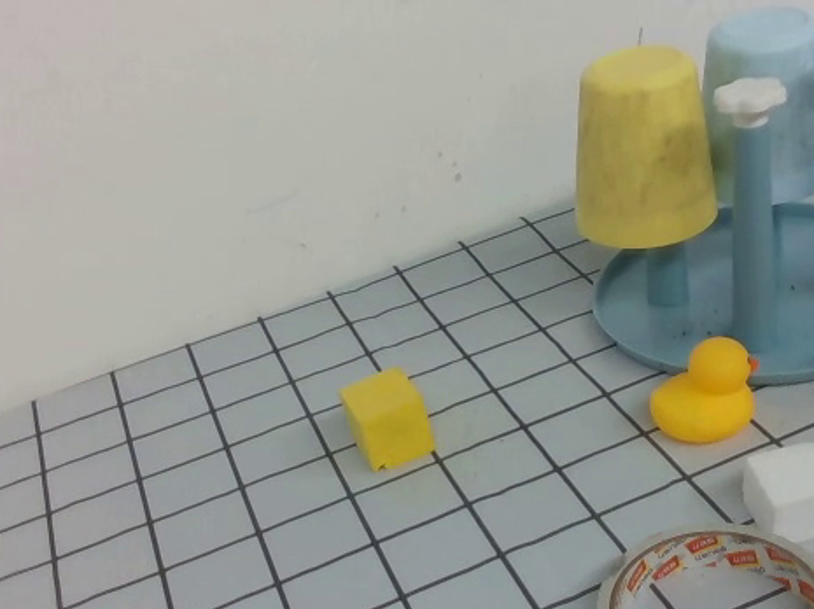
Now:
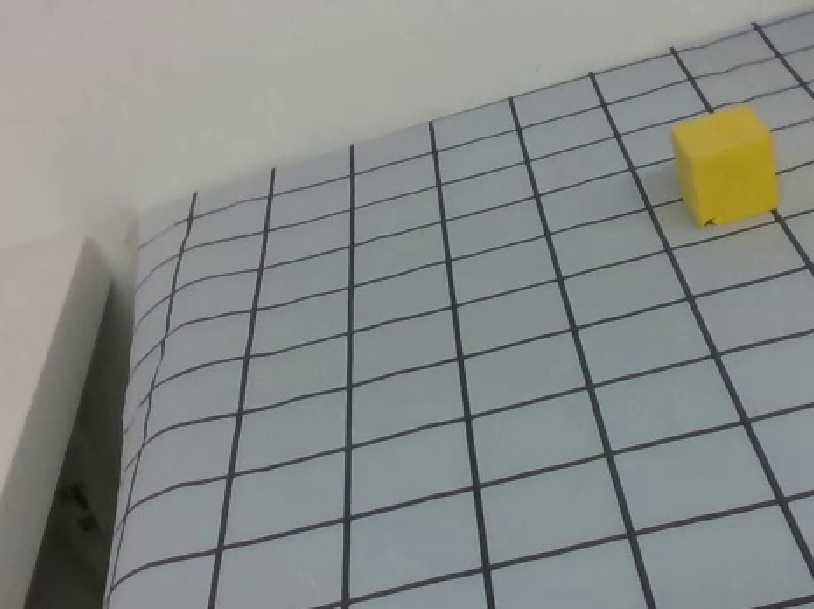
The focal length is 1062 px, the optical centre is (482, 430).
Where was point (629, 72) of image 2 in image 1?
[294, 317]
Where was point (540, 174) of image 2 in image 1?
[226, 424]
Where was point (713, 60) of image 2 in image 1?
[365, 304]
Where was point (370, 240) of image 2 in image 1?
[70, 504]
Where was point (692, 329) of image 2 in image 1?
[380, 573]
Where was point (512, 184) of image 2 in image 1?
[201, 436]
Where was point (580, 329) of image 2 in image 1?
[283, 583]
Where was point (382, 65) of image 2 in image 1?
[58, 328]
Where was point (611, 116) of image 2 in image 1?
[284, 362]
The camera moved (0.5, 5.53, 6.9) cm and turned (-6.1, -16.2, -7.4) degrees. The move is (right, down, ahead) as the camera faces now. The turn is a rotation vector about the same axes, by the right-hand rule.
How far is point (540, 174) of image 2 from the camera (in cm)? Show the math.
Match in image 1: (226, 424)
Lens distortion: small
With the camera's turn undone = (226, 424) rotated by (6.1, 16.2, 7.4) degrees = (540, 299)
Shift in y = 299 - 174 = 125 px
Pixels from centre = 299 - 430 = -131 px
Depth = (focal length * move down - pixels from centre * move ahead) / shift = (1062 * 5.53 - (-131) * 6.9) / 125 = (5872.86 - (-903.9)) / 125 = 6776.76 / 125 = 54.2 cm
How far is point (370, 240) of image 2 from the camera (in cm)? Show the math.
Match in image 1: (70, 504)
Lens distortion: small
With the camera's turn undone = (70, 504) rotated by (6.1, 16.2, 7.4) degrees = (390, 358)
Shift in y = 358 - 240 = 118 px
Pixels from centre = 358 - 430 = -72 px
Depth = (focal length * move down - pixels from centre * move ahead) / shift = (1062 * 5.53 - (-72) * 6.9) / 118 = (5872.86 - (-496.8)) / 118 = 6369.66 / 118 = 54.0 cm
